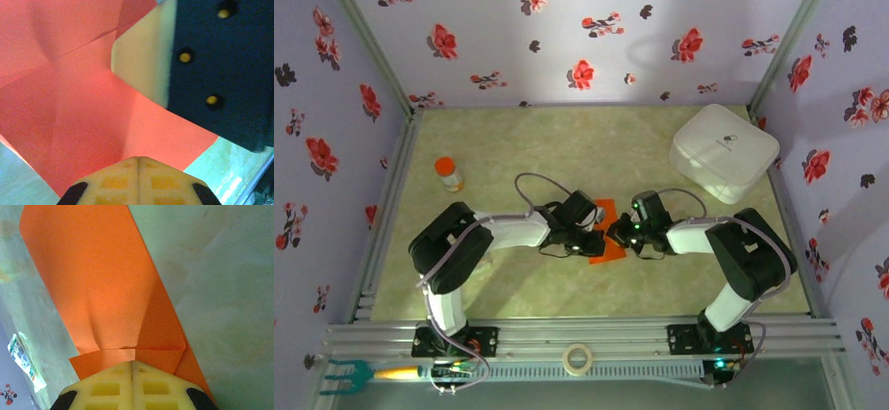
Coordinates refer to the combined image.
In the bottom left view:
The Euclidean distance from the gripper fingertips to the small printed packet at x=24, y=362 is 374 millimeters.
